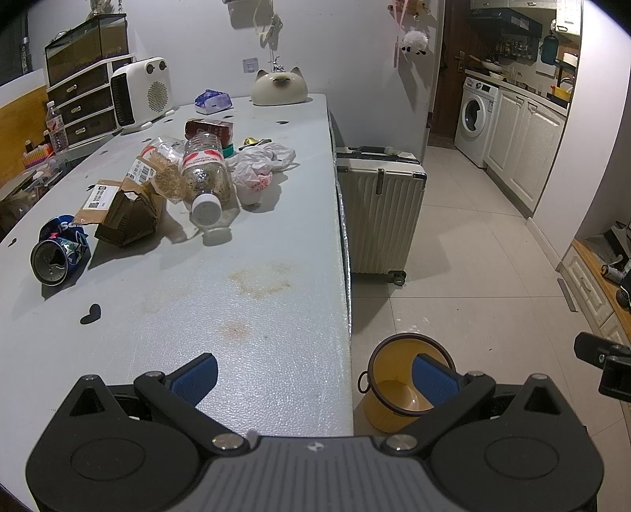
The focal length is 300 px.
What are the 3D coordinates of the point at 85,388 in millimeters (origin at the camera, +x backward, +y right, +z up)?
(-71, -76, -33)

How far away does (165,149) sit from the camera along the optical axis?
433mm

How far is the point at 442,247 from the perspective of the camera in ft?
4.887

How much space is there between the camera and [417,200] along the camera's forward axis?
98.3 centimetres

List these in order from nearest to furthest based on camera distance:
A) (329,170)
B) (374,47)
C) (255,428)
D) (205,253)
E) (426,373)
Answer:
(426,373)
(255,428)
(205,253)
(329,170)
(374,47)

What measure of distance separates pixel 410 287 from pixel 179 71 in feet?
4.433

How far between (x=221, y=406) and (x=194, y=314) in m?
0.090

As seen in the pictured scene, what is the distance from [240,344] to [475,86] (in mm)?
3065

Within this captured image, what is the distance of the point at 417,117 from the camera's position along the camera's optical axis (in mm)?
954

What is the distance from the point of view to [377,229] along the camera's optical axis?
1.092m

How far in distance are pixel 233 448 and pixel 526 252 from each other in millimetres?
1973

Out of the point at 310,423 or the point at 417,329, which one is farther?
the point at 417,329

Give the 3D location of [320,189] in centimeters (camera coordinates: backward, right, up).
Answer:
(-38.5, 0.8, 13.3)

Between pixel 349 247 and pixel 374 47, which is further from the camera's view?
pixel 349 247

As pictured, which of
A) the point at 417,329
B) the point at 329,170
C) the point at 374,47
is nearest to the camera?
the point at 329,170

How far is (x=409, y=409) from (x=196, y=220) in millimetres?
891

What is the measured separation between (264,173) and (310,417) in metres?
0.296

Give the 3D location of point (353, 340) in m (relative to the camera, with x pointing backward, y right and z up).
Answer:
(-1.104, 0.149, -0.202)

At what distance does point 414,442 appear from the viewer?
6.0 cm

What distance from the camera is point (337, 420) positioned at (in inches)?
7.09

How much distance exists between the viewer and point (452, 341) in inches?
42.87

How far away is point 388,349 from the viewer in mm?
823

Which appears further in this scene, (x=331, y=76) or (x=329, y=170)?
(x=331, y=76)
